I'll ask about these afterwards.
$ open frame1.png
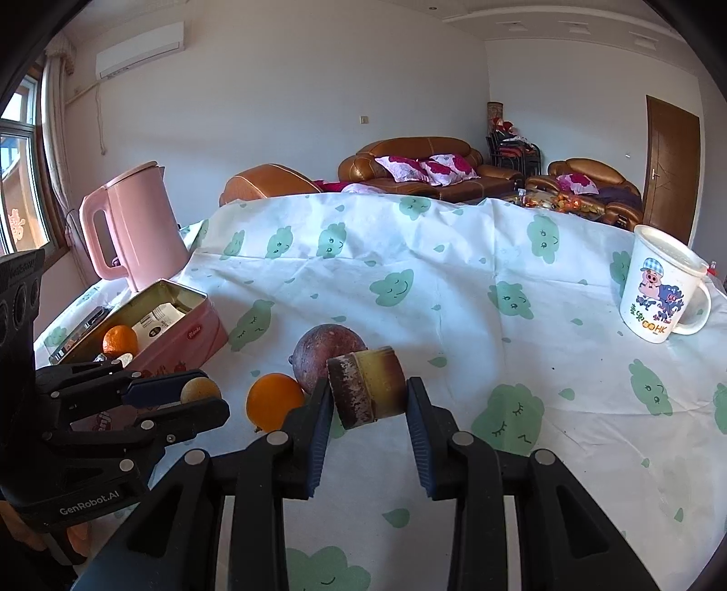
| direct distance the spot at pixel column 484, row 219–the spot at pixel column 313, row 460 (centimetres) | 32.6 |
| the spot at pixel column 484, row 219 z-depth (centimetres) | 30.9 |
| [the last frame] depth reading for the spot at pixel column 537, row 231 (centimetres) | 28.5 |
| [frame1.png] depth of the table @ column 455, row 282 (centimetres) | 26.9 |
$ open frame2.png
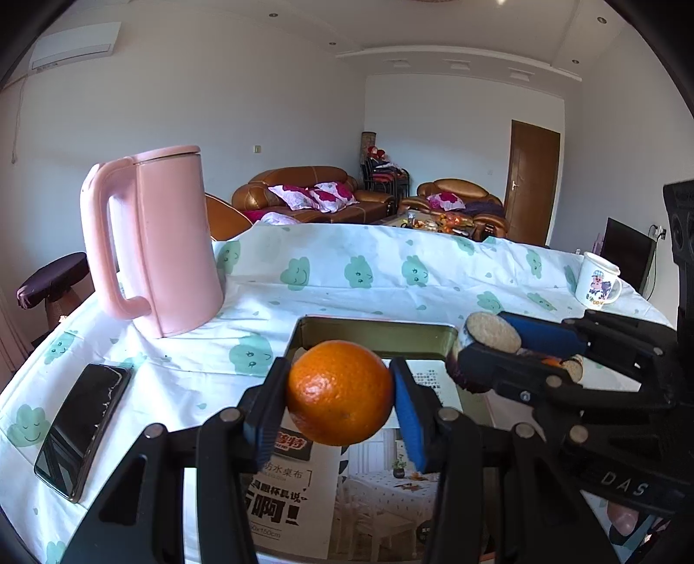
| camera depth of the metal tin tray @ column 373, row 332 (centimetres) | 24.4 |
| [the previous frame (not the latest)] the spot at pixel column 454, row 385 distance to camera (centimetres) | 18.0 |
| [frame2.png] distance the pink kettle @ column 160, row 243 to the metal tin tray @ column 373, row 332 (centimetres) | 23.9 |
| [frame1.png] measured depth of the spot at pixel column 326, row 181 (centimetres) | 254.0 |
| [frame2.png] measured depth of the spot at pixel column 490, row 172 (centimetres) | 339.8 |
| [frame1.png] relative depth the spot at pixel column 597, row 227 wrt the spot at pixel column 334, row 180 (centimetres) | -231.4 |
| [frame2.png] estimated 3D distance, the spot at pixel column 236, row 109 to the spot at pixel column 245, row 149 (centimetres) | 46.6 |
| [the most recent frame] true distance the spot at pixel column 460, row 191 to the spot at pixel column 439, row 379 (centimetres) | 396.5 |
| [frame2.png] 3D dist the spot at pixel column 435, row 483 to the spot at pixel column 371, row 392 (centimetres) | 11.5 |
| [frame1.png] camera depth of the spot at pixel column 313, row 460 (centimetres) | 7.4 |
